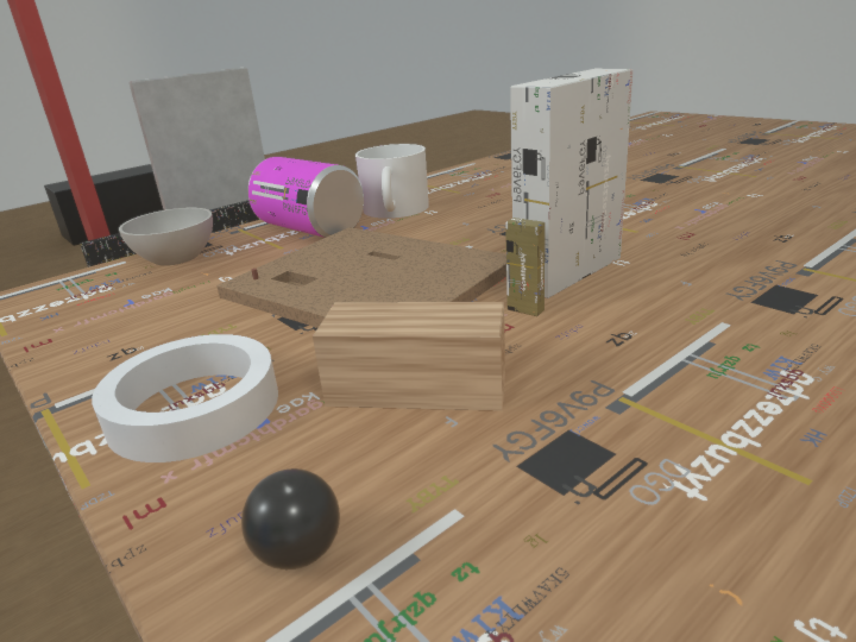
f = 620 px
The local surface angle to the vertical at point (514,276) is 0 degrees.
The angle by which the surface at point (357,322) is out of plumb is 90 degrees.
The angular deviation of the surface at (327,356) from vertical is 0 degrees.
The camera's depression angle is 27 degrees.
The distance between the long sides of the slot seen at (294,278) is 1.9 centimetres.
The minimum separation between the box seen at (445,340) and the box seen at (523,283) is 7.7 centimetres.
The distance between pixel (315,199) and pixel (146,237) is 15.8 centimetres.
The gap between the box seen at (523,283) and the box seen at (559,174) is 2.0 centimetres.
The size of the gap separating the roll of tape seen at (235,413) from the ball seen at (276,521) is 7.6 centimetres.
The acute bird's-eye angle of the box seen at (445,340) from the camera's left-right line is 9 degrees.
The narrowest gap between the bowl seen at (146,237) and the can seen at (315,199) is 4.9 centimetres.
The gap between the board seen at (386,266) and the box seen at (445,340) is 2.2 centimetres.
